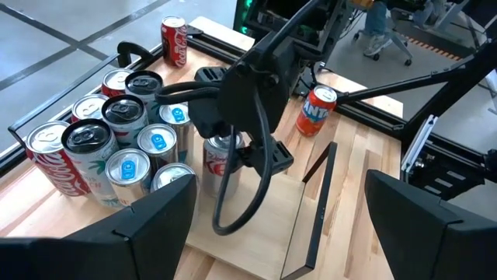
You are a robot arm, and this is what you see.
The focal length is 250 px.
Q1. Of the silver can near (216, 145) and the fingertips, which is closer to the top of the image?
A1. The silver can near (216, 145) is nearer the top of the image than the fingertips.

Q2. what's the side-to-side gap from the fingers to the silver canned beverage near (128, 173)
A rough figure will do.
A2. From here, 16 cm left.

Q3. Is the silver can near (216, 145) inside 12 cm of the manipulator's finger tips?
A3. no

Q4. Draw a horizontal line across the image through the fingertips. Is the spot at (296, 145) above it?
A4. Yes.

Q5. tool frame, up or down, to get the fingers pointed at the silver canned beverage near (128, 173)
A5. For pointing at the silver canned beverage near (128, 173), the required vertical shift in the gripper frame is down.

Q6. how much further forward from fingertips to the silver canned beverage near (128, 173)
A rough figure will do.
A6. The silver canned beverage near (128, 173) is 18 cm ahead.

